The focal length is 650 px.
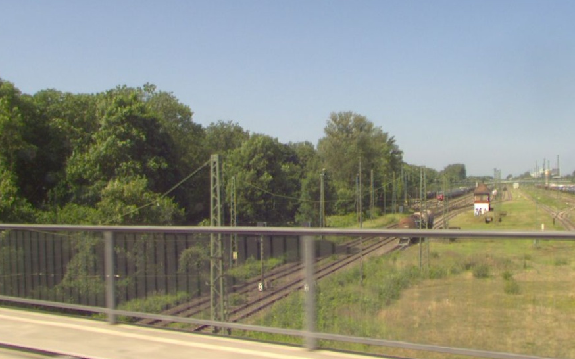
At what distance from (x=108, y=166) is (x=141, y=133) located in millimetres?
5606

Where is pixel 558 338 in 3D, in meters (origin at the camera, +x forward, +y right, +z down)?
(39.56, 16.45, 9.38)

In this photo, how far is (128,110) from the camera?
75.6 m

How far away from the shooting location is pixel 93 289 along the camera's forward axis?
262 inches

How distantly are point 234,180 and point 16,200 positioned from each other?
943 inches

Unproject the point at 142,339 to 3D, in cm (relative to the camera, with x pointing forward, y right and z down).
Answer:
(4263, -977, 1036)

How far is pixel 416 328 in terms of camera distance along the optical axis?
4362 cm

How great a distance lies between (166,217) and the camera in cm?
6390

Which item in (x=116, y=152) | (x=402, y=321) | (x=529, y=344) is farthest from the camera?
(x=116, y=152)

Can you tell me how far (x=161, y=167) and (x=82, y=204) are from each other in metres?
10.9

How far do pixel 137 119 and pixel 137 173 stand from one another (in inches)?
290

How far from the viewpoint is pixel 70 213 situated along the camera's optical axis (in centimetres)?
6877

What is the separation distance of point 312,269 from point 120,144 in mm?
70967

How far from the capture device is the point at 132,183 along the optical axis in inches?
2343

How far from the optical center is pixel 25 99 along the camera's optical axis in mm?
76189

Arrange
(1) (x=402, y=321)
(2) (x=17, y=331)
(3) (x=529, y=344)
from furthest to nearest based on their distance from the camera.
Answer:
(1) (x=402, y=321) > (3) (x=529, y=344) > (2) (x=17, y=331)

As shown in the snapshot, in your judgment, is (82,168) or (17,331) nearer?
(17,331)

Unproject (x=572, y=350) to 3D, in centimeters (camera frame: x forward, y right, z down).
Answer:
(3693, 1620, 940)

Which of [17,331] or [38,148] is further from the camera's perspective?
[38,148]

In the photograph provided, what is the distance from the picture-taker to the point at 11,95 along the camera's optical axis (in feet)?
242

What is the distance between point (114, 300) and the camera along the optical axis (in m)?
6.52

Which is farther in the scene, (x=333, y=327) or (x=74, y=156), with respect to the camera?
(x=74, y=156)

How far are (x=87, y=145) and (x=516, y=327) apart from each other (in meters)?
55.5
